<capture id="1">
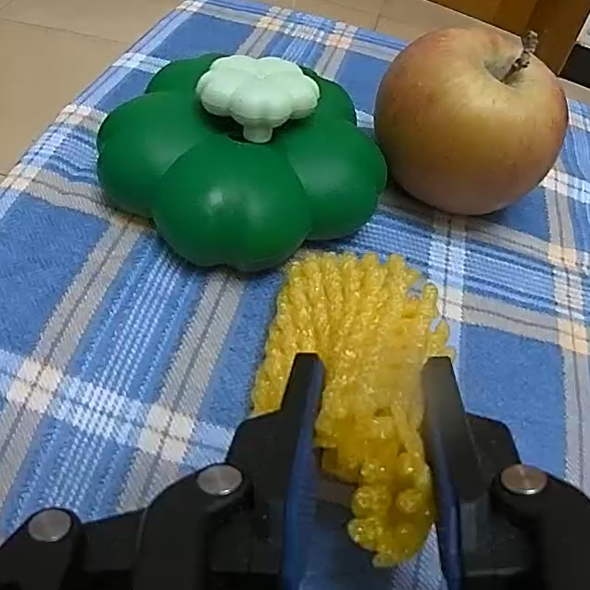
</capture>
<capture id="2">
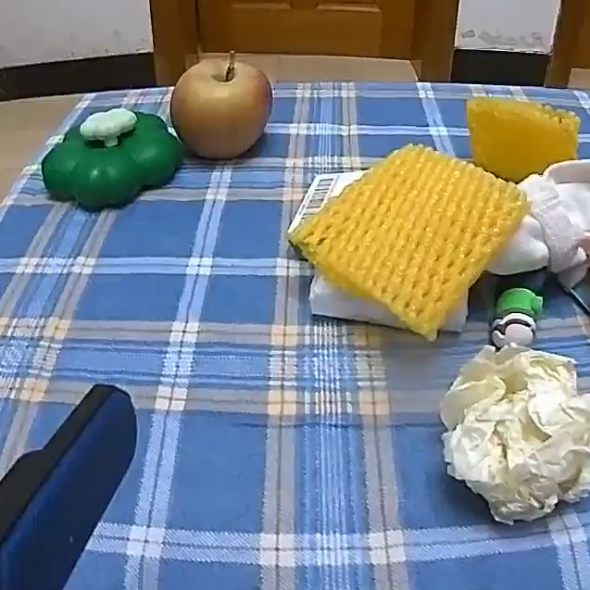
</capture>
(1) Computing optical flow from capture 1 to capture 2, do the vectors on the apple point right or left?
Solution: left
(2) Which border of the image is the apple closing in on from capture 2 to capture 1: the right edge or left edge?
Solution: right edge
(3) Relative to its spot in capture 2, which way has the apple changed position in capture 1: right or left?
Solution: right
